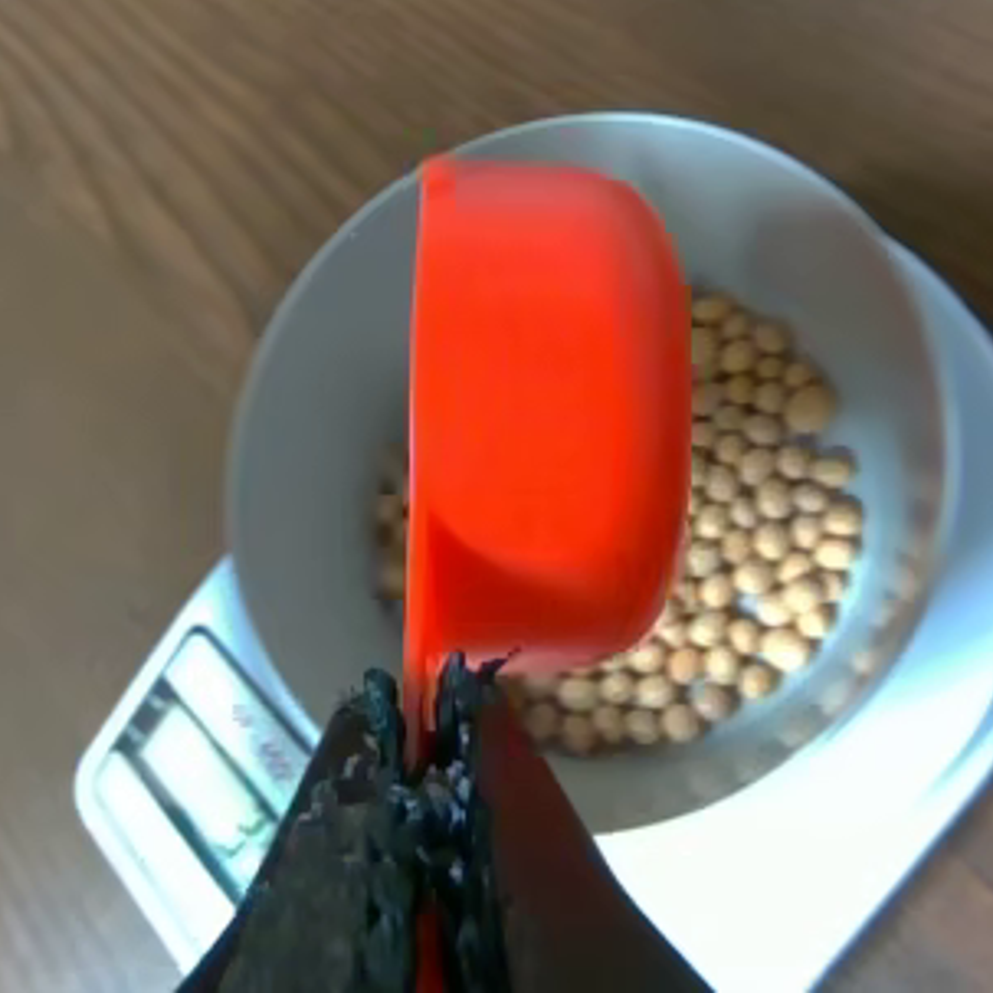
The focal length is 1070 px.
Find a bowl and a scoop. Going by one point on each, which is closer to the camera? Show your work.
Bowl: at (778, 244), depth ≈ 17.9 cm
Scoop: at (552, 290), depth ≈ 10.4 cm
Depths: 10.4 < 17.9
Answer: scoop
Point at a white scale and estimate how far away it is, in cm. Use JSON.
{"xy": [765, 876], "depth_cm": 19.0}
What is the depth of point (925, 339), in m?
0.148
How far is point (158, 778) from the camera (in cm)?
26.0
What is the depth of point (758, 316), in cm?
19.8
